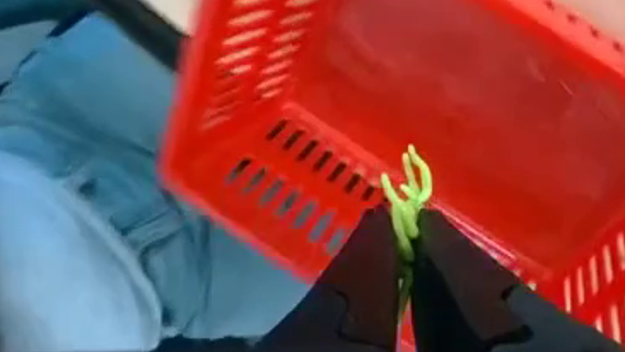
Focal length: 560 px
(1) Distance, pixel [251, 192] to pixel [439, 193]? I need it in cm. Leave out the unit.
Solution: 7.3
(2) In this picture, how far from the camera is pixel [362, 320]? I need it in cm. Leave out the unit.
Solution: 6.5
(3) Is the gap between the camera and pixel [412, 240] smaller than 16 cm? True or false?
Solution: True.
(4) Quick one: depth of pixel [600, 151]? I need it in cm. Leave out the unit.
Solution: 17.2
